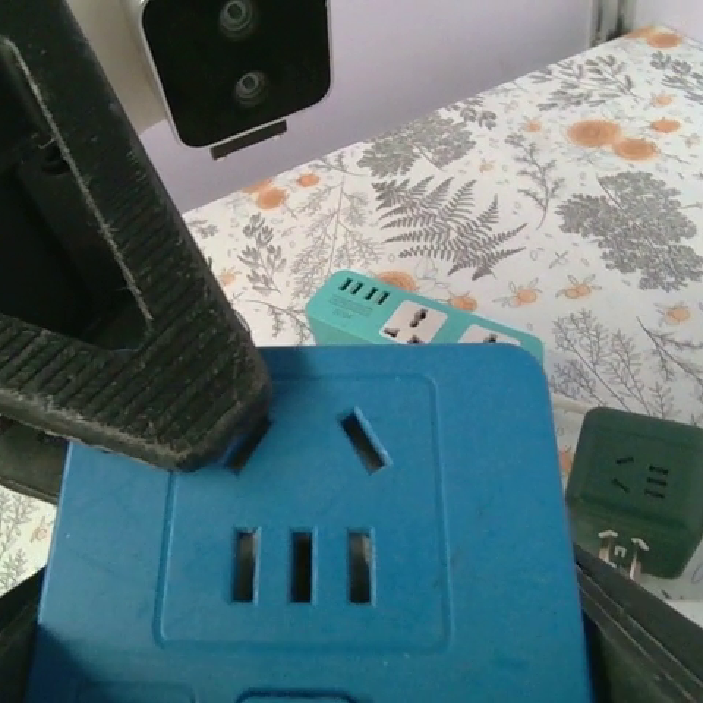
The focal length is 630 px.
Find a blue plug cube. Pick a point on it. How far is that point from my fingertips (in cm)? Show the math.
Where the fingertips would meet: at (322, 580), depth ~ 9.5 cm
Blue plug cube: at (344, 567), depth ~ 6.9 cm
Forward = object depth - fingertip depth = 6.9 - 9.5 = -2.6 cm
Right of the fingertips ~ 0.2 cm
Down from the fingertips ~ -1.1 cm
Total distance = sqrt(forward**2 + right**2 + down**2) = sqrt((-2.6)**2 + 0.2**2 + (-1.1)**2) = 2.8 cm
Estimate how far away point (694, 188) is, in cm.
46.5
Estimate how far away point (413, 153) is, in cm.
57.7
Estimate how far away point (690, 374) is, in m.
0.37
